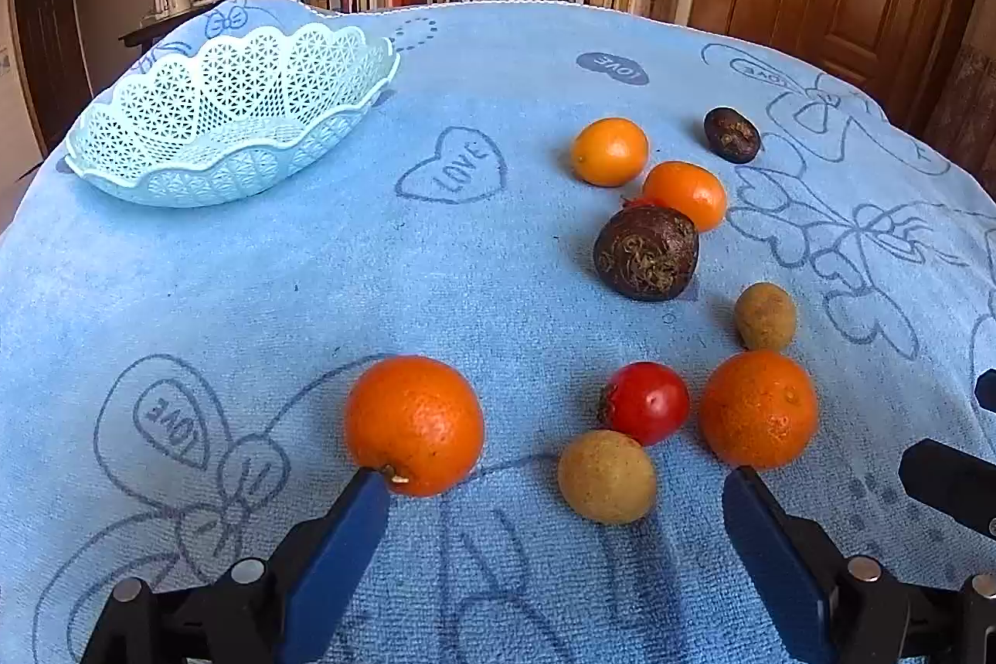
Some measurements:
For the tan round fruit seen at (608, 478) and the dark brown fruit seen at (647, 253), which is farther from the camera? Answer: The dark brown fruit.
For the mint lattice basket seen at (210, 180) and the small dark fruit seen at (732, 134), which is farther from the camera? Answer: The small dark fruit.
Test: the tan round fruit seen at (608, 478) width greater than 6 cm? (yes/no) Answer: No.
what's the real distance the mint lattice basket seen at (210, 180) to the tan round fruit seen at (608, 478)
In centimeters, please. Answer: About 20.0 cm.
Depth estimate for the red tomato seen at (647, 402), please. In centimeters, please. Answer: About 13.6 cm.
